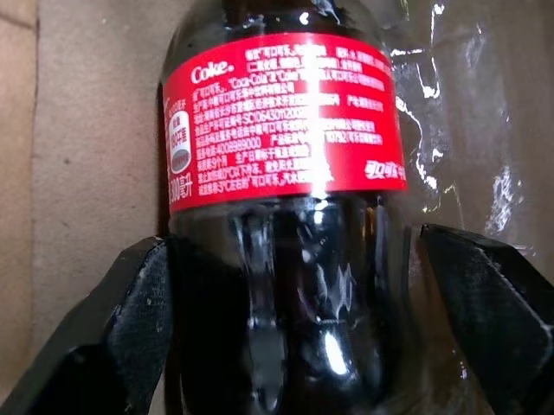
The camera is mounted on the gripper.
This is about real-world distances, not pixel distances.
The distance from the spot at pixel [89, 46] to the spot at pixel [261, 327] is 9 cm.
The camera is separated from the cola bottle at [281, 216] by 7 cm.
The distance of the cola bottle at [281, 216] from the spot at pixel [122, 48] is about 7 cm.
In camera coordinates, the spot at pixel [115, 370] has a depth of 6 cm.
